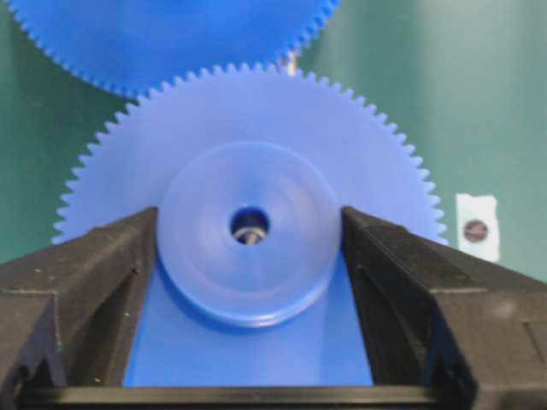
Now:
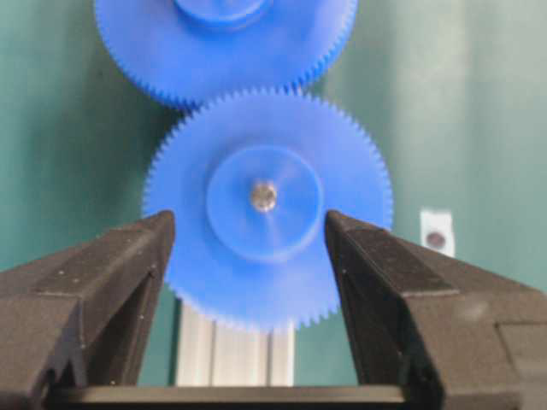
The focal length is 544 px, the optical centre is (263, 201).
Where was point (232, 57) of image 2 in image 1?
[194, 37]
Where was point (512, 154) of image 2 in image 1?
out of view
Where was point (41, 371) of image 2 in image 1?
on the gripper
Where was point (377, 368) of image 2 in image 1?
on the gripper
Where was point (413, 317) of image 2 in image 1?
on the gripper
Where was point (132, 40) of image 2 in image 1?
[47, 17]
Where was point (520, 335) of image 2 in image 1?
on the gripper
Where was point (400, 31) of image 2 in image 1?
out of view
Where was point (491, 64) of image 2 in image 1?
out of view
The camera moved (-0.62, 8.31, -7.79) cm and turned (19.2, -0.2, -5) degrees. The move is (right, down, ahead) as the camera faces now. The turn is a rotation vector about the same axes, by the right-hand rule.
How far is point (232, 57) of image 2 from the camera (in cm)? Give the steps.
In image 1: (194, 37)
Lens distortion: small
With the camera's turn undone = (194, 37) rotated by (-19.2, 0.2, 5) degrees = (205, 219)
Shift in y = 219 - 57 = 162 px
Pixels from centre = 219 - 201 = 18 px
Depth = (focal length * move down - pixels from centre * move ahead) / shift = (544 * 8.31 - 18 * (-7.79)) / 162 = (4520.64 - (-140.22)) / 162 = 4660.86 / 162 = 28.8 cm
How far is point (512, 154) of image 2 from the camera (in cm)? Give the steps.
In image 1: out of view, so can't triangulate
Depth by eye ≈ 31.1 cm
